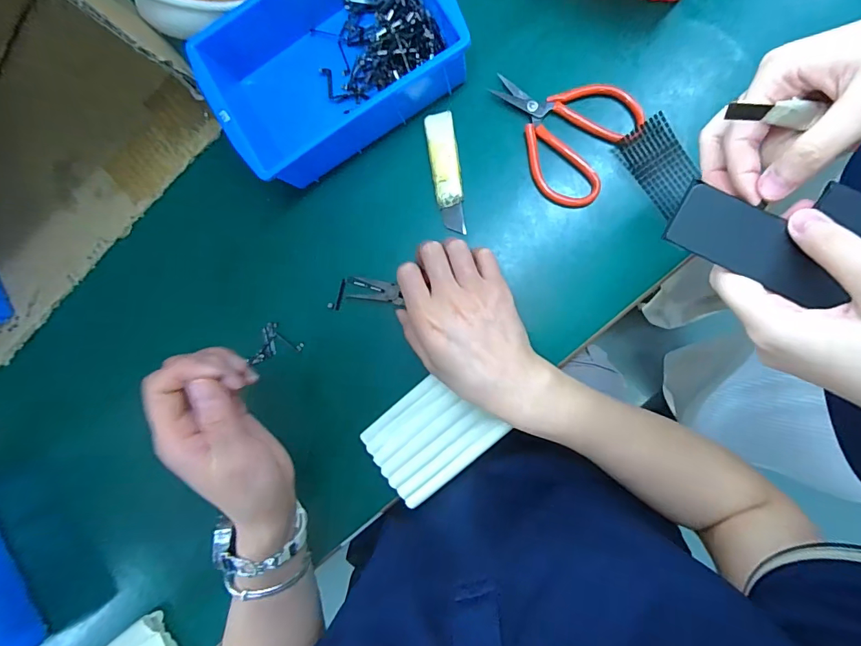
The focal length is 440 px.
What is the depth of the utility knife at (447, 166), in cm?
38.5
